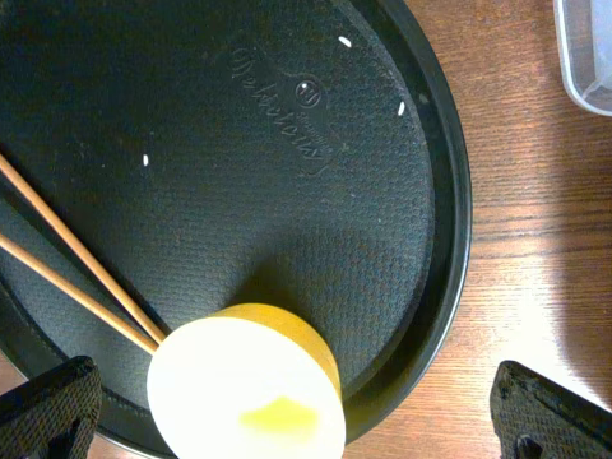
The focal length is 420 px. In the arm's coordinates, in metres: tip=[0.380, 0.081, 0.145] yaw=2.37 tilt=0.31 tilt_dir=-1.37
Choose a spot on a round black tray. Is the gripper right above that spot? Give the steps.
Round black tray: at (227, 131)
Where the gripper would land: (363, 226)
Error right in the image ≈ -0.080 m
Error up in the image ≈ 0.051 m
Image right, in the arm's axes = (cos(yaw), sin(yaw)) = (cos(2.37), sin(2.37)) = (-0.717, 0.697)
Image up, in the arm's axes = (-sin(yaw), cos(yaw)) = (-0.697, -0.717)
Move = error right · image right + error up · image up = -0.080 · (-0.717, 0.697) + 0.051 · (-0.697, -0.717) = (0.022, -0.092) m
Target = tip + move = (0.380, 0.081) + (0.022, -0.092) = (0.402, -0.011) m
Distance to move = √(0.022² + (-0.092)²) = 0.095 m
Lined up (within 0.02 m)? 0.095 ≥ 0.02, so no
